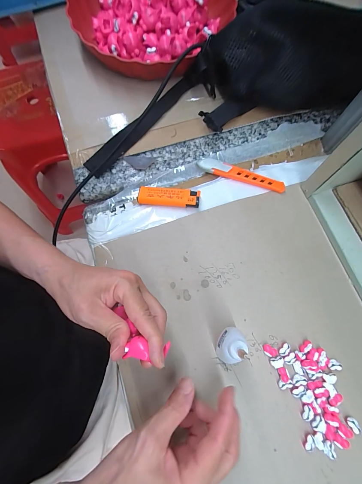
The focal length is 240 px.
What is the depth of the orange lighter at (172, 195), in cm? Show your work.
Edge pixels: (137, 195), (199, 199)
Real size across the view ~ 8.2 cm
Apparent size = sqrt((199 - 137)**2 + (199 - 195)**2) = 62 px
Depth = focal length * real size / apparent size = 240 * 8.2 / 62 = 31.7 cm
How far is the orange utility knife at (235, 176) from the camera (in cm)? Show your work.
Edge pixels: (197, 162), (285, 189)
Real size across the view ~ 12.4 cm
Apparent size = sqrt((285 - 197)**2 + (189 - 162)**2) = 92 px
Depth = focal length * real size / apparent size = 240 * 12.4 / 92 = 32.3 cm
